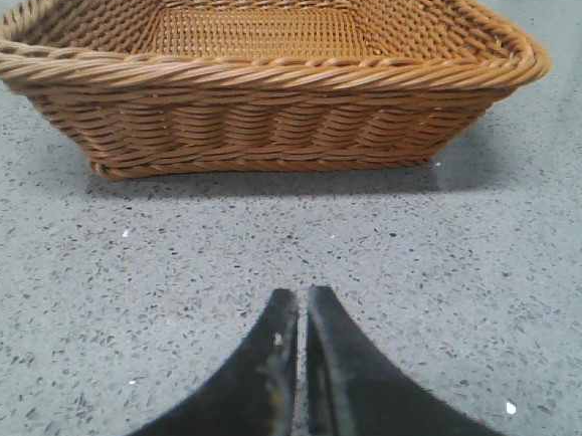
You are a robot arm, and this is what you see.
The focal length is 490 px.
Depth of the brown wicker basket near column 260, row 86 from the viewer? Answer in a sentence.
From where the picture was taken, the brown wicker basket near column 260, row 86 is about 18.4 centimeters away.
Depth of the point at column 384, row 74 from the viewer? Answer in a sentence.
From where the picture was taken, the point at column 384, row 74 is about 18.4 centimeters away.
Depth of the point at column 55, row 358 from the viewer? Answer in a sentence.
From where the picture was taken, the point at column 55, row 358 is about 15.7 centimeters away.
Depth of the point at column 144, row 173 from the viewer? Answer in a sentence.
From where the picture was taken, the point at column 144, row 173 is about 23.3 centimeters away.
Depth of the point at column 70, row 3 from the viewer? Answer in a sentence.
From where the picture was taken, the point at column 70, row 3 is about 26.5 centimeters away.
